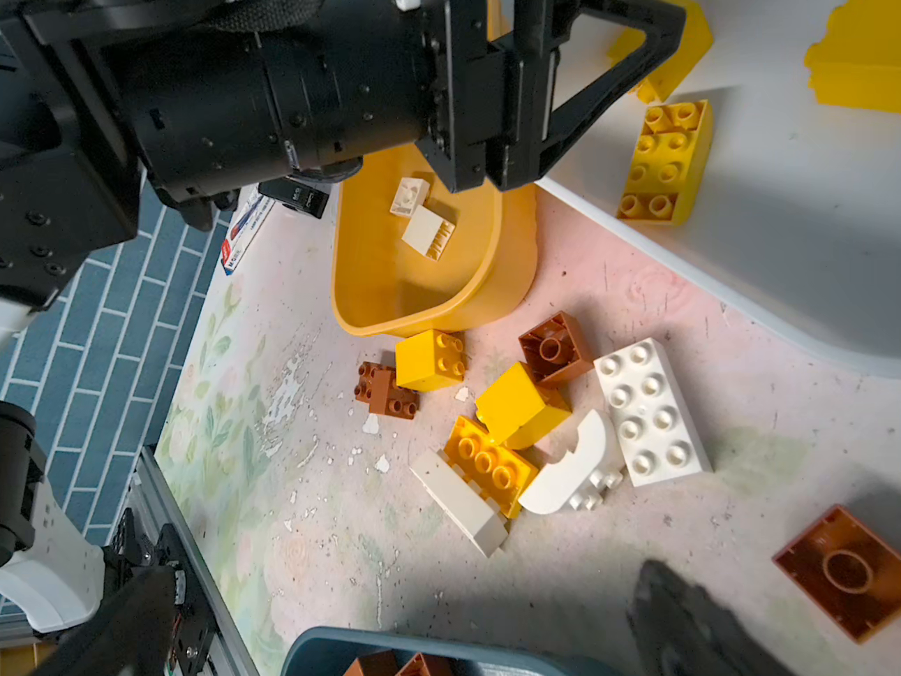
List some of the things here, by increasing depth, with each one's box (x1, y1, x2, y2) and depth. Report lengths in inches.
- white toy brick: [595, 338, 711, 487], 9.0 in
- white toy brick: [519, 409, 623, 515], 9.4 in
- yellow toy brick: [477, 362, 571, 450], 10.7 in
- white toy brick: [411, 450, 507, 557], 10.8 in
- brown toy brick: [519, 311, 593, 388], 11.2 in
- yellow toy brick: [444, 416, 539, 520], 11.7 in
- yellow toy brick: [396, 330, 467, 392], 13.0 in
- brown toy brick: [355, 362, 419, 420], 14.5 in
- white toy brick: [403, 205, 455, 260], 15.3 in
- yellow plastic container: [332, 146, 537, 337], 16.0 in
- white toy brick: [389, 177, 431, 217], 16.4 in

